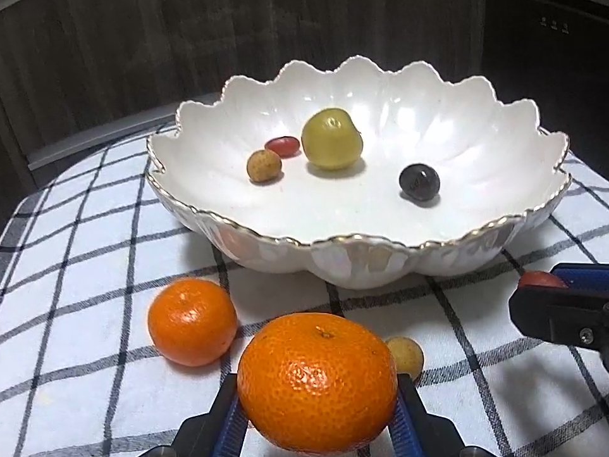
Please say which way the white scalloped bowl located at x=403, y=115 must be moved horizontally for it to be centred in this photo. left
From this view, does the orange located at x=315, y=380 appear wider than 20 mm? Yes
In camera depth, does carrying the white scalloped bowl located at x=403, y=115 to the orange located at x=315, y=380 take it farther from the lens or closer to the lens? closer
With respect to the picture, does the white scalloped bowl located at x=403, y=115 head down or up to reach the orange located at x=315, y=380? down
